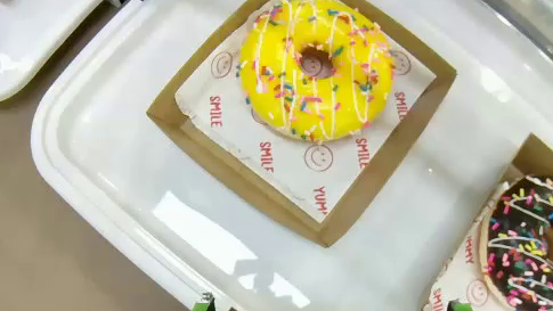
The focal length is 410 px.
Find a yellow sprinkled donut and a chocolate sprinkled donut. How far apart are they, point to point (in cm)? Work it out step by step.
Yellow sprinkled donut: at (316, 68), depth ≈ 23.8 cm
Chocolate sprinkled donut: at (544, 246), depth ≈ 22.6 cm
Difference across the image ≈ 17.7 cm
Depth difference = 23.8 − 22.6 = 1.2 cm
Total distance = √(difference across the image² + depth difference²) = √(17.7² + 1.2²) = 17.7 cm
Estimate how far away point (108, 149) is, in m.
0.237
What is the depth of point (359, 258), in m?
0.248
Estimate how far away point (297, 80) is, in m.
0.225
